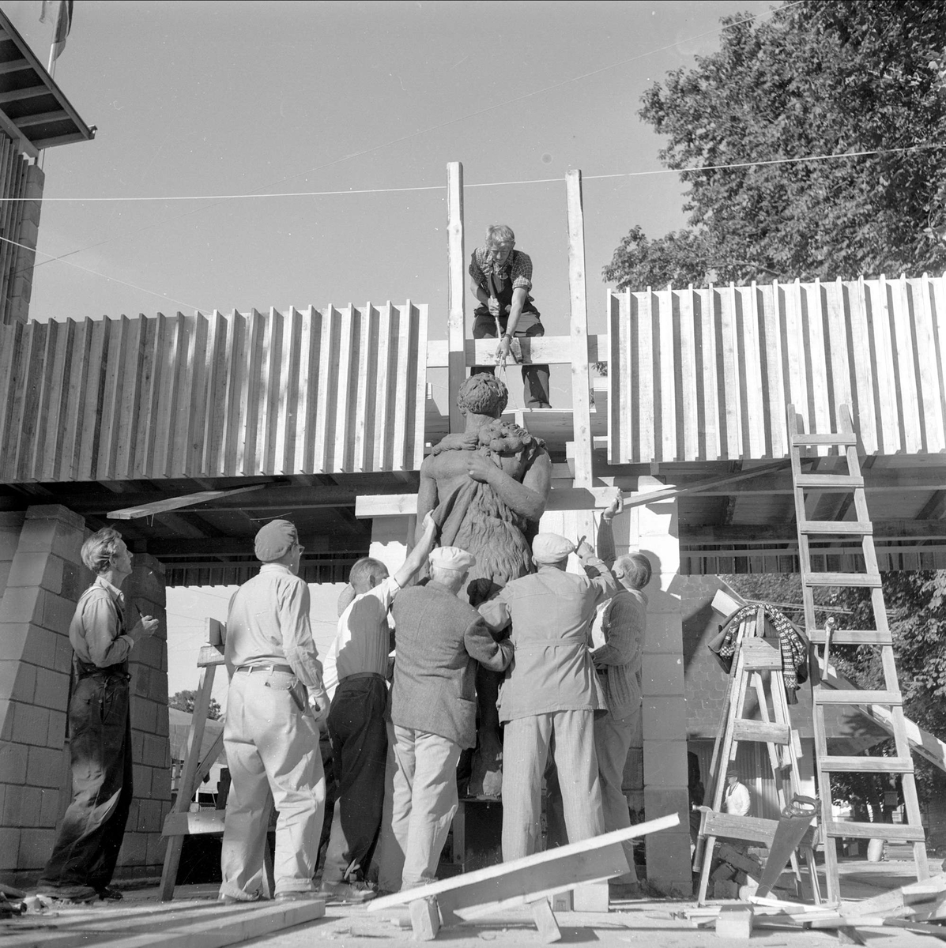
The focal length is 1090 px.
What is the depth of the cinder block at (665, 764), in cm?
718.0
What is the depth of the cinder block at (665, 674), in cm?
741.4
